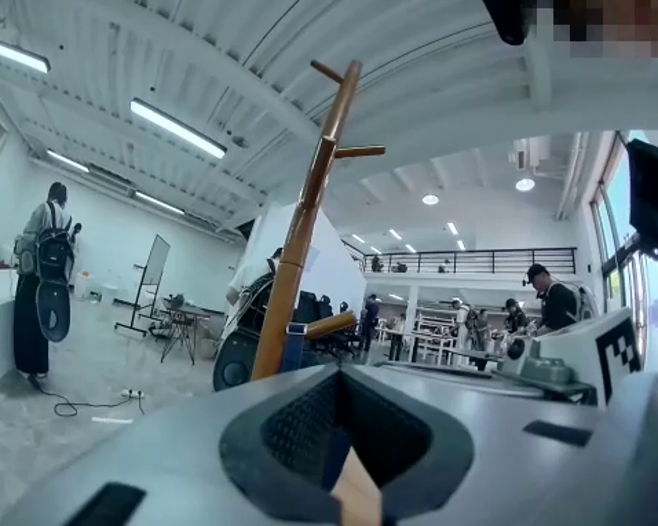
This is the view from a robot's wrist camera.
**Question:** How distant is the spot at pixel (156, 159) from the rack pole located at (304, 225)? Give it in metres.
**Answer:** The straight-line distance between the rack pole located at (304, 225) and the spot at pixel (156, 159) is 4.52 m.

**Question:** Between the spot at pixel (203, 138) and the spot at pixel (270, 105), which is further from where the shot was taken?
**Answer:** Between the spot at pixel (270, 105) and the spot at pixel (203, 138), the object deeper in the scene is the spot at pixel (203, 138).

**Question:** Answer this for the image: the spot at pixel (481, 87) closer to the camera than the rack pole located at (304, 225)? Answer yes or no.
**Answer:** no

**Question:** Where along the depth axis is the spot at pixel (156, 159), counting from the camera? Give it in metres.
**Answer:** The spot at pixel (156, 159) lies at roughly 2.96 m from the camera.

